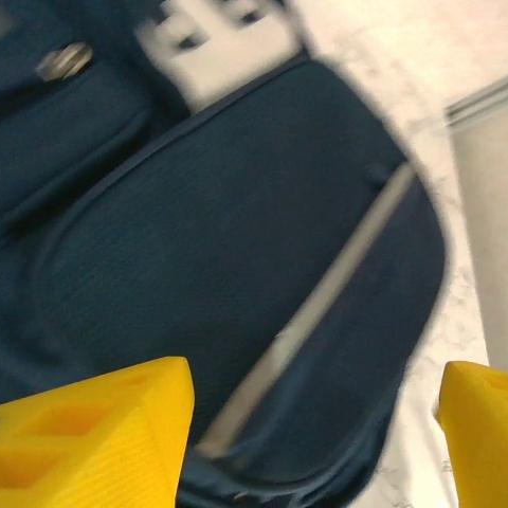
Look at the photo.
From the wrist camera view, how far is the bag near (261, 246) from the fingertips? Around 112 millimeters
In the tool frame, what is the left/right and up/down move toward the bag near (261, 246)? 27 millimeters to the left; 23 millimeters down
